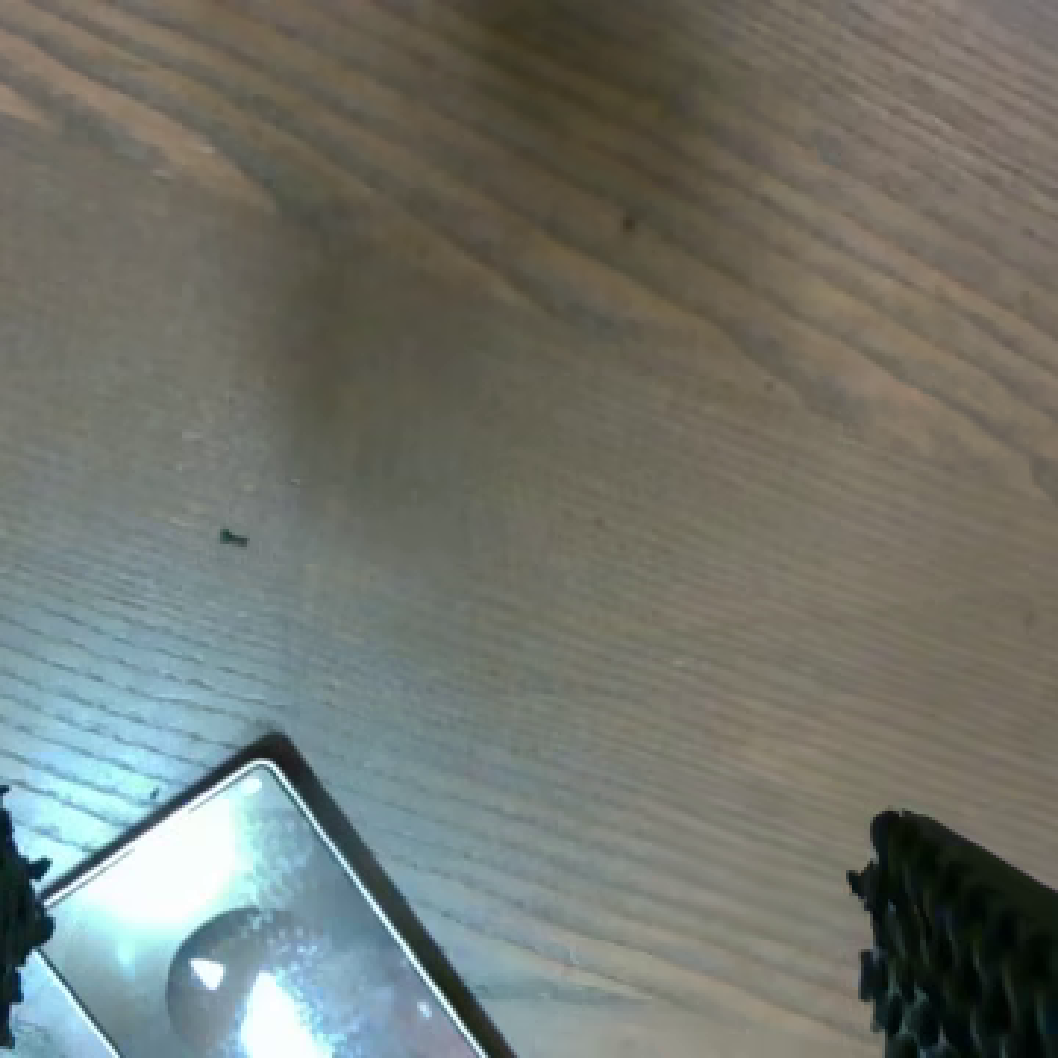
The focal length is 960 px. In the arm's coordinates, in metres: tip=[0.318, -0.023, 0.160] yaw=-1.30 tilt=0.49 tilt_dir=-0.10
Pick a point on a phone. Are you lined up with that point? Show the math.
Phone: at (239, 950)
Going straight down, the gripper lands at: (348, 652)
Gap right in the image ≈ -0.028 m
Gap up in the image ≈ -0.082 m
Image right, in the arm's axes = (cos(yaw), sin(yaw)) = (cos(-1.30), sin(-1.30)) = (0.267, -0.964)
Image up, in the arm's axes = (-sin(yaw), cos(yaw)) = (0.964, 0.267)
Move = gap right · image right + gap up · image up = -0.028 · (0.267, -0.964) + (-0.082) · (0.964, 0.267) = (-0.087, 0.005) m
Goal = tip + move = (0.318, -0.023) + (-0.087, 0.005) = (0.231, -0.018) m
Distance to move = √((-0.087)² + 0.005²) = 0.087 m
Lined up (within 0.02 m)? 0.087 ≥ 0.02, so no
